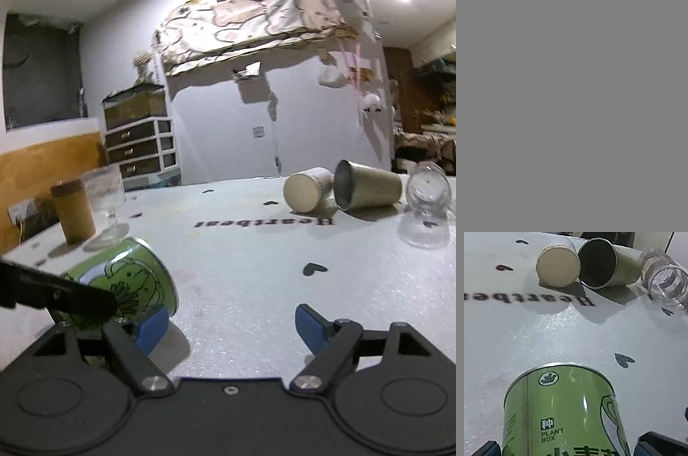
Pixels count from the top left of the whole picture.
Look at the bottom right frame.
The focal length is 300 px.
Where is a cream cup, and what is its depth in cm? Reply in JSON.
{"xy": [558, 268], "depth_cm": 41.0}
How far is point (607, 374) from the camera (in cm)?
30.5
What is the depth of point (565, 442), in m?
0.118
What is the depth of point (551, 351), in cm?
30.9
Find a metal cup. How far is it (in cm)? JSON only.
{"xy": [606, 268], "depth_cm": 44.5}
